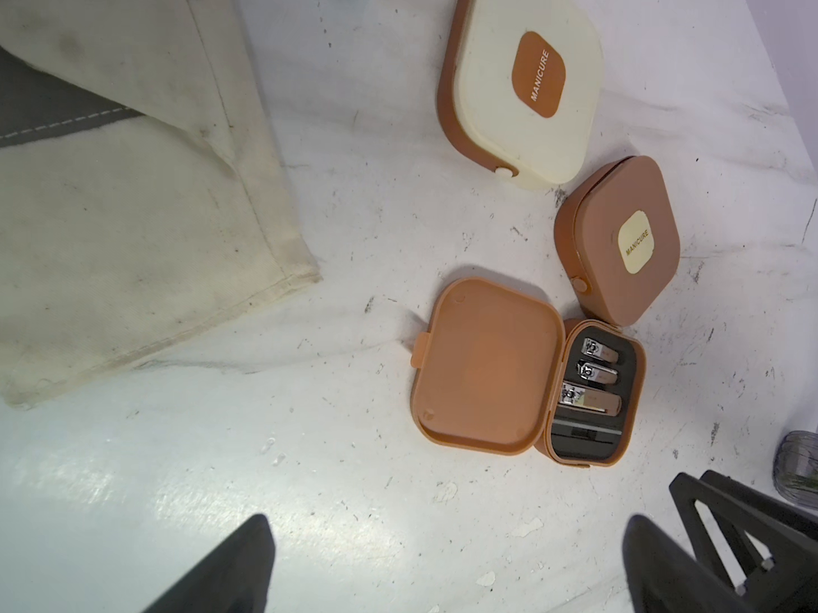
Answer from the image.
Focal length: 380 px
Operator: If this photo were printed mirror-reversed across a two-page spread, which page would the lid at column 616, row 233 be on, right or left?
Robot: Left.
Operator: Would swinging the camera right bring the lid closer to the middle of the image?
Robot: Yes.
